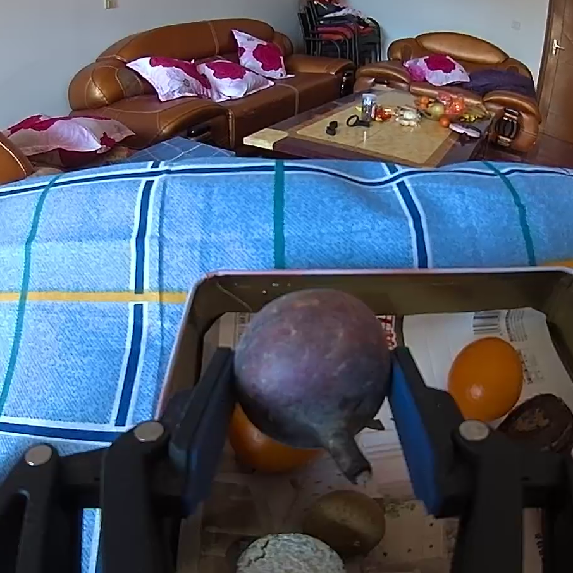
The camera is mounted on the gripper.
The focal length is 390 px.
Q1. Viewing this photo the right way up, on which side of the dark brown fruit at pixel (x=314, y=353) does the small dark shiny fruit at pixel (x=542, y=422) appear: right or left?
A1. right

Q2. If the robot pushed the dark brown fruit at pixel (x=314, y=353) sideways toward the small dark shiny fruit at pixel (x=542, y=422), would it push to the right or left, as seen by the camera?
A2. right

